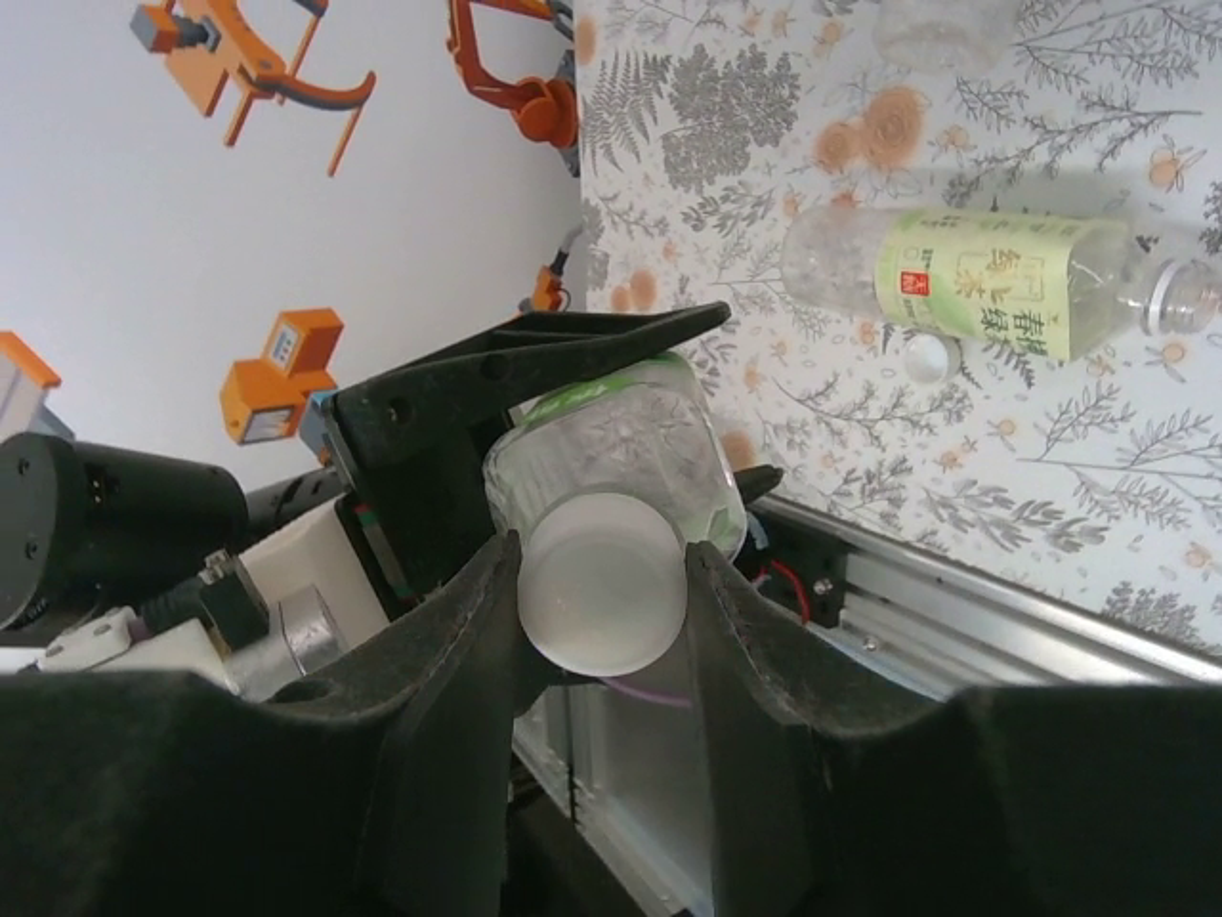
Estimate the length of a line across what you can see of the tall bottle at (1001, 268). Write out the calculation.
True size ≈ 6.1 cm
Endpoints: (998, 343), (1005, 213)
Size in pixels = √((1005 - 998)² + (343 - 213)²) = 130 px
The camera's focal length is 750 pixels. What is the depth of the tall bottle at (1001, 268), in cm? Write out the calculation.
Distance from the camera = focal length · true size / size in pixels = 750 · 6.1 / 130 = 35.2 cm
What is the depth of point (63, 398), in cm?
61.2
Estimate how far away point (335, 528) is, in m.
0.204
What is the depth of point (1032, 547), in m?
0.415
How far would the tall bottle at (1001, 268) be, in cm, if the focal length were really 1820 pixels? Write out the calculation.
Distance from the camera = focal length · true size / size in pixels = 1820 · 6.1 / 130 = 85.4 cm
